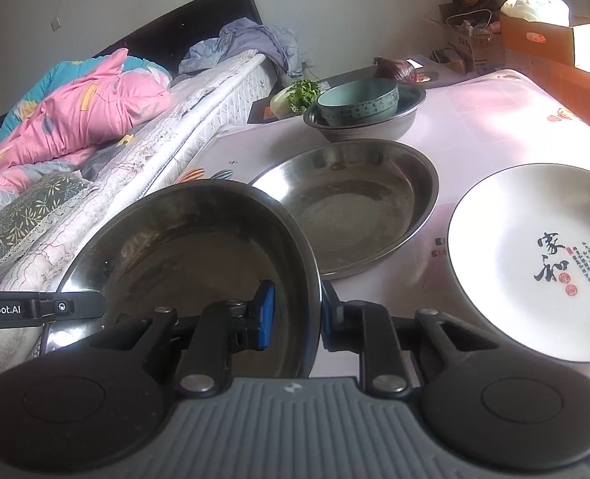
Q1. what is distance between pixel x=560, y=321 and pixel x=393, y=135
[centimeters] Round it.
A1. 29

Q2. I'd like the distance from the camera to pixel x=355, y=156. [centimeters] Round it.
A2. 34

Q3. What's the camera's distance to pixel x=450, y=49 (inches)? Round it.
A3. 57

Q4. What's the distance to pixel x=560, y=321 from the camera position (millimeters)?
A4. 158

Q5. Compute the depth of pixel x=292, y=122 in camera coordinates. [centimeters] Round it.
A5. 55

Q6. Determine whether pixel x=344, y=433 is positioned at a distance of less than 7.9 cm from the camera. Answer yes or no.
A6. yes

